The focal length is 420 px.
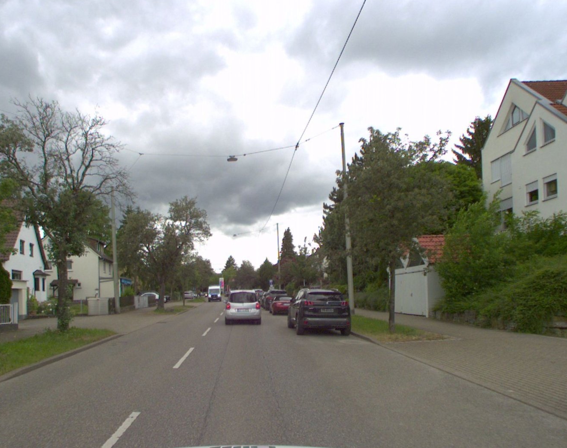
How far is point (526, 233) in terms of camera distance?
2007 cm

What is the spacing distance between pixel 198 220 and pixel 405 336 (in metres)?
23.3

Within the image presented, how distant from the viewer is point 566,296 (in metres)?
13.1

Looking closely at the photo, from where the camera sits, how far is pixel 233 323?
18.7 meters

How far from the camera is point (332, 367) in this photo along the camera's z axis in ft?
26.6

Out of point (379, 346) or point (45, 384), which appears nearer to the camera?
point (45, 384)

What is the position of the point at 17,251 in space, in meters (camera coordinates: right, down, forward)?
(-6.07, 0.59, 8.86)

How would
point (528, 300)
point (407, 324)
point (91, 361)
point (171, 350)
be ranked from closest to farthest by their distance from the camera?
point (91, 361), point (171, 350), point (528, 300), point (407, 324)

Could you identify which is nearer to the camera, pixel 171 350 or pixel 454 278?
pixel 171 350

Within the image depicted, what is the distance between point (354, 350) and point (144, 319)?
1582 cm

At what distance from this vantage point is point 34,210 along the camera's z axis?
44.6 ft

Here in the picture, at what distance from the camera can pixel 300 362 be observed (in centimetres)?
852

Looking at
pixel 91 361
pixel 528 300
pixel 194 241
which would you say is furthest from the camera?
pixel 194 241

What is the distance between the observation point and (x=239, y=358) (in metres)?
8.91

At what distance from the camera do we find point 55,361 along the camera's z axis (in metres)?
9.22

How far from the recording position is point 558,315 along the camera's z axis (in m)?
13.1

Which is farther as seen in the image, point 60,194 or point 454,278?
point 454,278

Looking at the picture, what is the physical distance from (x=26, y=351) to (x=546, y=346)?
500 inches

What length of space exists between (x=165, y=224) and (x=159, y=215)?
1812mm

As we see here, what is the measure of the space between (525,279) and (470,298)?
2.38 metres

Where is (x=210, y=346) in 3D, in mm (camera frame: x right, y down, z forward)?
(-1997, 3284, 10782)

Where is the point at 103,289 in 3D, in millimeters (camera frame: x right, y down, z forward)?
(-21558, 7599, 46738)

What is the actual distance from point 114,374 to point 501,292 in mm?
13594
